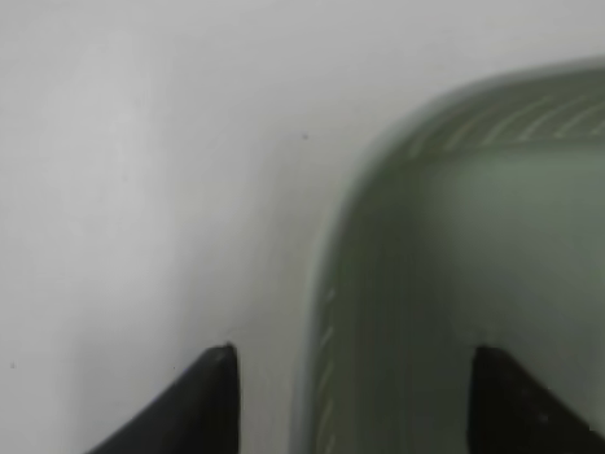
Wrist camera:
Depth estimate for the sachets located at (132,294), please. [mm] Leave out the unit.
Sachets not visible

What's the range from the camera to the spot at (226,180) in mm? Leave out the unit.
171

Tell me the distance from the viewpoint to the spot at (408,73). [mm] Leave out the unit.
170

Any basket wall in view? Answer yes or no.
Yes

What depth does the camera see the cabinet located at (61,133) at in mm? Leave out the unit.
Not in the image

